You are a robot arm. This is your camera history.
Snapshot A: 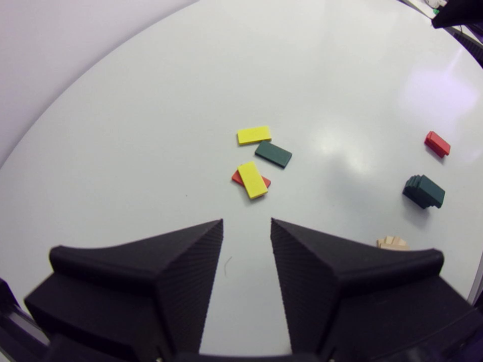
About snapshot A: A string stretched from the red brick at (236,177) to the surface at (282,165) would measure 5.6 cm.
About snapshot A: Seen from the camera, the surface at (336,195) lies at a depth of 25.0 cm.
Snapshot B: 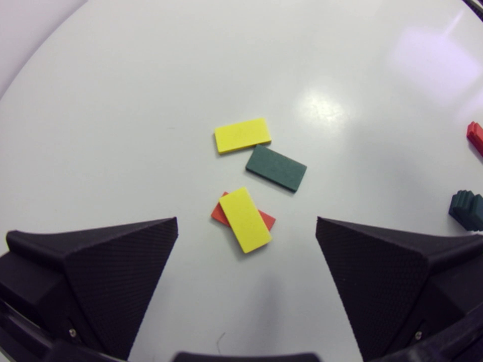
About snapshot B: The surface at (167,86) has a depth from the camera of 19.7 cm.
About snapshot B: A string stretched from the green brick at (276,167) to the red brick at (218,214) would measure 5.4 cm.
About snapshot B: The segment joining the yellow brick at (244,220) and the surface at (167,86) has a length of 14.4 cm.
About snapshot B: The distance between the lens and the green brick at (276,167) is 16.8 cm.
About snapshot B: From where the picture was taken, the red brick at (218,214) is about 16.1 cm away.
